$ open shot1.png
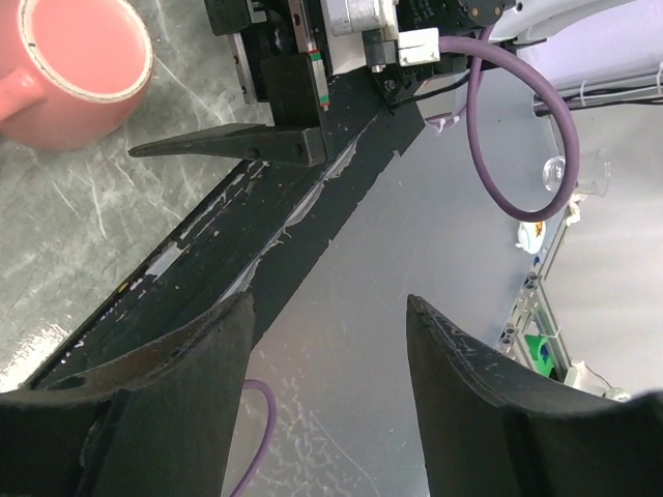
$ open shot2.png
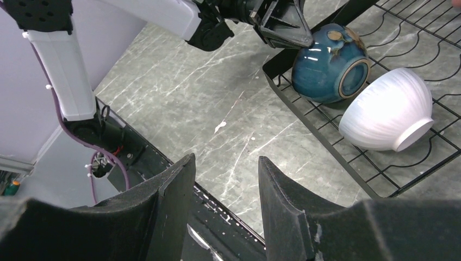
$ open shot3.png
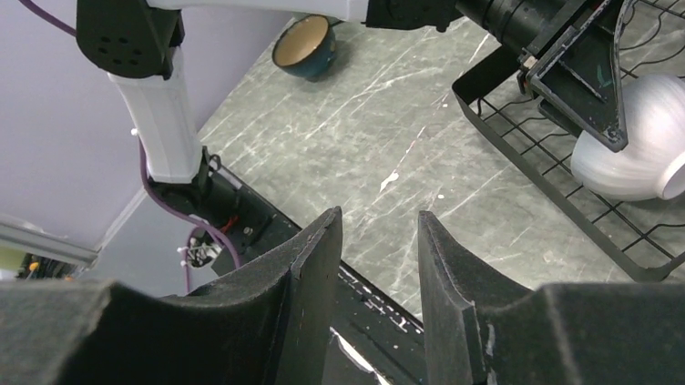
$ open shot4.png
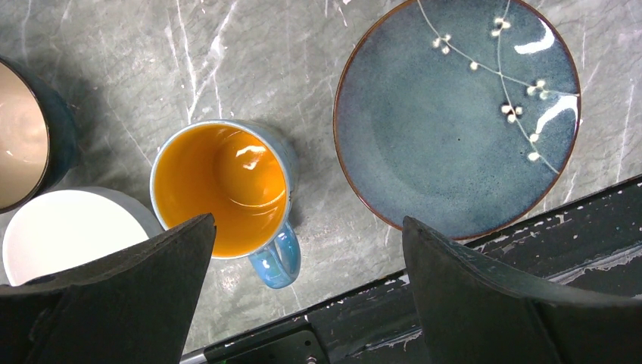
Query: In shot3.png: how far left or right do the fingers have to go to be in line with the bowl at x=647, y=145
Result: Just about 200 millimetres right.
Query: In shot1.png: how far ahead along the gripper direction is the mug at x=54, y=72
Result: Close to 111 millimetres.
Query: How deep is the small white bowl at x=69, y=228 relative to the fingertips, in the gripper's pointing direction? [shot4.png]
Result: It's 51 millimetres.
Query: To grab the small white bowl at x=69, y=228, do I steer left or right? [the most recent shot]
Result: I'm going with left.
